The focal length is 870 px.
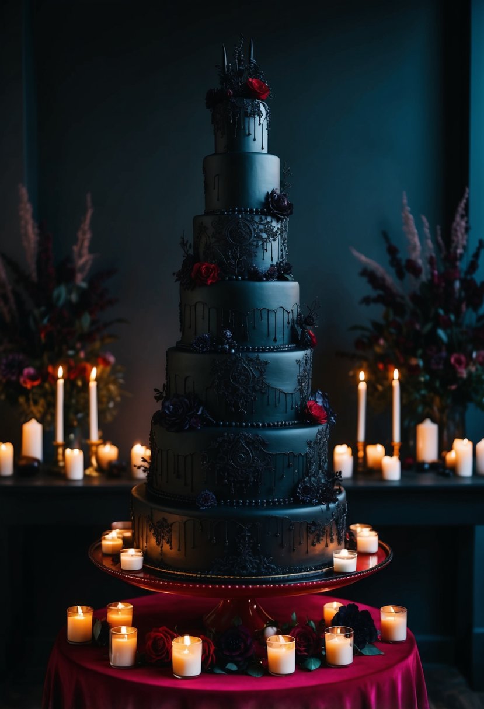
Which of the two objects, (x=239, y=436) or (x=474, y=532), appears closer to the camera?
(x=239, y=436)

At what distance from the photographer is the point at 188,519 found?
2767 mm

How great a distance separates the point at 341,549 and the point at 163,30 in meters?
2.85

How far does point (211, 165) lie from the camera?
9.80 ft

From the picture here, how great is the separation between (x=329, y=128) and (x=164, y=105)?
86 centimetres

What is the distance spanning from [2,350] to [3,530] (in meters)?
0.85

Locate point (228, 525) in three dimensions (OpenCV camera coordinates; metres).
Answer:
(-0.04, 0.54, 2.74)

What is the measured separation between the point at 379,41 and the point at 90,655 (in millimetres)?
3331

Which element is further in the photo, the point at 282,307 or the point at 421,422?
the point at 421,422

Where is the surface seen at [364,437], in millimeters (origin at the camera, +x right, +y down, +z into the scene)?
(582, 398, 4140)

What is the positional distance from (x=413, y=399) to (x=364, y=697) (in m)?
1.92

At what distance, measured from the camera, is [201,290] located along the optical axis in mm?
2926

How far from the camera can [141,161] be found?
14.7ft

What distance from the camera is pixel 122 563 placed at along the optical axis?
2.81m

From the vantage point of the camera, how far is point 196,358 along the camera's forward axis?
288 cm

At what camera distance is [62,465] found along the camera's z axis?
161 inches

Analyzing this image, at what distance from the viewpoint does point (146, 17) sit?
14.5 ft

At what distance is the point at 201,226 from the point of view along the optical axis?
2985mm

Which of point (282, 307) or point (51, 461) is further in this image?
point (51, 461)

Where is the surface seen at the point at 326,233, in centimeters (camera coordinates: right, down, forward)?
(44, -63, 454)

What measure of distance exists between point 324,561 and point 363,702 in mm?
488
